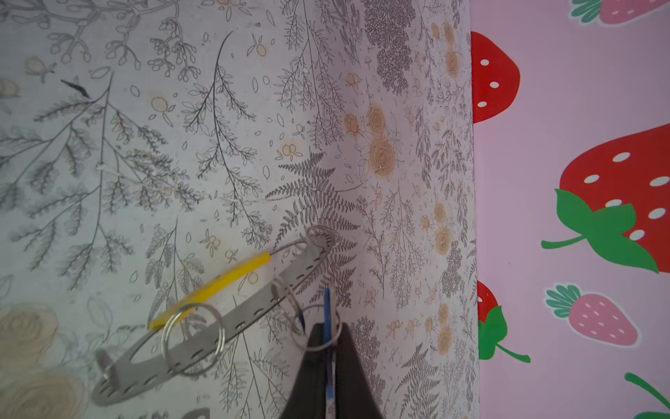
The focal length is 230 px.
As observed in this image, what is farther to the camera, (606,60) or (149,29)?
(606,60)

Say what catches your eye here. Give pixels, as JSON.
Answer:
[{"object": "keyring", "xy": [221, 342]}]

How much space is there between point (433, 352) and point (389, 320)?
12.5cm

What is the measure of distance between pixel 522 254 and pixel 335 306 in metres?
0.366

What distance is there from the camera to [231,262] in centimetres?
18.5

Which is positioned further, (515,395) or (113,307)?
(515,395)

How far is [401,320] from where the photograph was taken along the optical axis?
307mm

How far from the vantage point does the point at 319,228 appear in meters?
0.232

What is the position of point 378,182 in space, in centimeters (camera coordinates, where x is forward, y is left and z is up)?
(28.0, -5.7, 2.5)

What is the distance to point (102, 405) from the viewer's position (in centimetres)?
14.3

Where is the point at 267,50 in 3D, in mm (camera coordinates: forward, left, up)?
(201, 55, 124)

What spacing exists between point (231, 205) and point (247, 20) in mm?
141

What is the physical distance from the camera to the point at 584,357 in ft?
1.172

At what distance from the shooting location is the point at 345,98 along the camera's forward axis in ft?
0.820

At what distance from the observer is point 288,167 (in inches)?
8.35

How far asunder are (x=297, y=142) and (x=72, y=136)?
14.5 cm

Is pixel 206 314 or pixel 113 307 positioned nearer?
pixel 113 307

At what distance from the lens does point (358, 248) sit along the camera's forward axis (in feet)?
0.862
